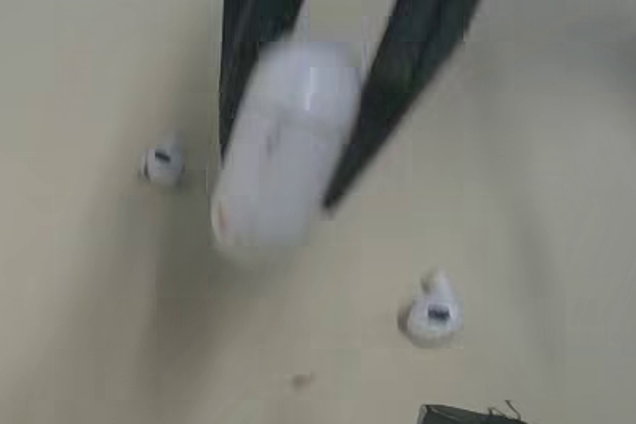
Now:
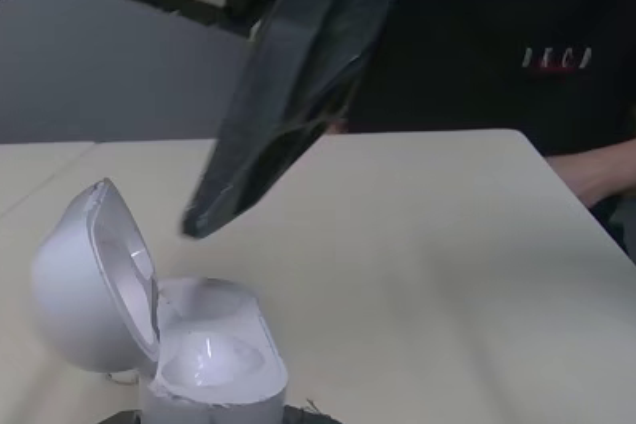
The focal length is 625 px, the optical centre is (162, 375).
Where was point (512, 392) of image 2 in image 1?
[568, 227]
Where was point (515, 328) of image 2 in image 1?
[580, 150]
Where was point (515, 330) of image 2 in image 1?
[580, 152]
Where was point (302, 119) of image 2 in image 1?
on the gripper
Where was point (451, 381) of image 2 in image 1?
[509, 209]
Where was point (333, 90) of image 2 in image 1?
on the gripper
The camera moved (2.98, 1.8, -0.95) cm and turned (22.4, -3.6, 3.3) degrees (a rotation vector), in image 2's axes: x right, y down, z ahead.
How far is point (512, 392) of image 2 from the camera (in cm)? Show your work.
Same point in image 1: (568, 227)
Lens distortion: small
With the camera's turn undone = (568, 227) rotated by (-22.4, 3.6, -3.3) degrees = (614, 449)
Disparity in x = 614 - 512 = 102 px
Pixels from centre = 614 - 162 = 452 px
Depth = (focal length * move right - pixels from centre * move ahead) / disparity = (625 * 2.98 - 452 * (-0.95)) / 102 = (1862.5 - (-429.4)) / 102 = 2291.9 / 102 = 22.5 cm
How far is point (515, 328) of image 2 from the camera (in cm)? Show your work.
Same point in image 1: (580, 150)
Lens distortion: too large to triangulate
Depth ≈ 26.0 cm
